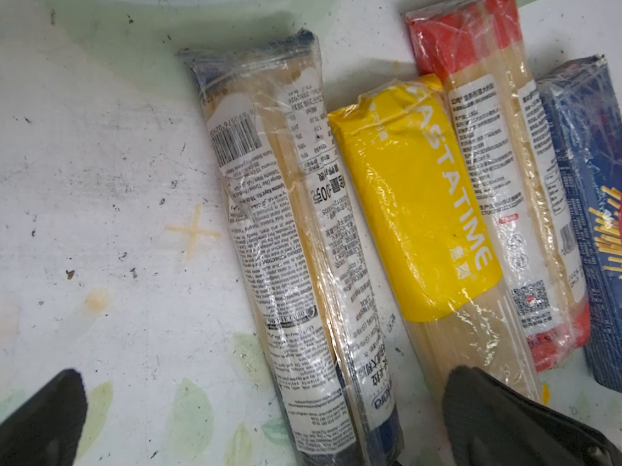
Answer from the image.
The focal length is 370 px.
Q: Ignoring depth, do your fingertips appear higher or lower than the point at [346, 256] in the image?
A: Lower
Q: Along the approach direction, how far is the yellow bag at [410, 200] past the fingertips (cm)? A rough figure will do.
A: ~15cm
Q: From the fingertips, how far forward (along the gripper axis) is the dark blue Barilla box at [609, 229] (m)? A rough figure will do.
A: ~0.18m
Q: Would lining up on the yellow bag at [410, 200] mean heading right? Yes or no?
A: Yes
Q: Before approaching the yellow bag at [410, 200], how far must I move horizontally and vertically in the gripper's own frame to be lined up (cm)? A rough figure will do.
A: 9cm right and 3cm down
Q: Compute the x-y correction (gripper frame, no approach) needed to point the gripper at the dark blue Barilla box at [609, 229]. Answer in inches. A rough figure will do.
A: 11in right and 3in down
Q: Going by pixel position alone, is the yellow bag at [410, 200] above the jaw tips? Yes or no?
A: Yes
